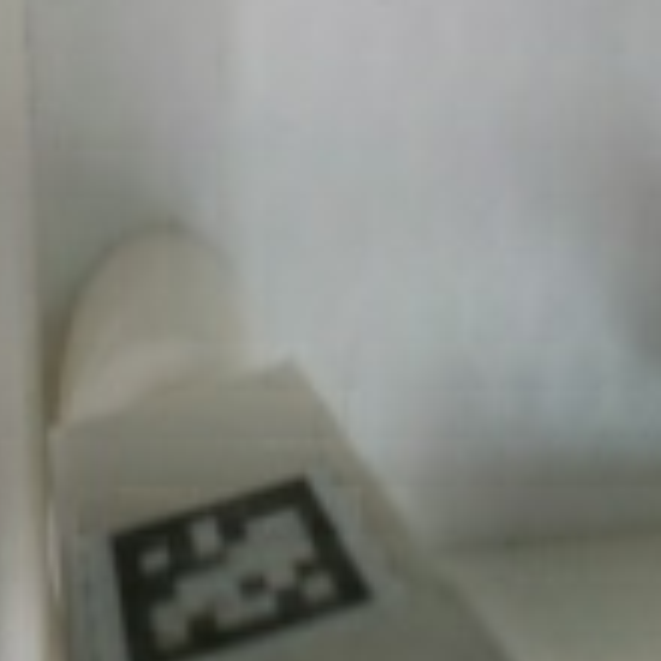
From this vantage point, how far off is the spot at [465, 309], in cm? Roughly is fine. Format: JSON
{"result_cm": 16}
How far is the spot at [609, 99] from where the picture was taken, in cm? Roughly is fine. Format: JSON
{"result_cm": 16}
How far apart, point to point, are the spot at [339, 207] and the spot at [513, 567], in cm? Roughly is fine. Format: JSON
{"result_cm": 5}
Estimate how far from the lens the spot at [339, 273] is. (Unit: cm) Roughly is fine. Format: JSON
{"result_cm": 15}
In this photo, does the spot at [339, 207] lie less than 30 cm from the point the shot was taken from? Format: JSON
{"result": true}
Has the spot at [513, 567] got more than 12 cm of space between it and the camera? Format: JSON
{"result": true}
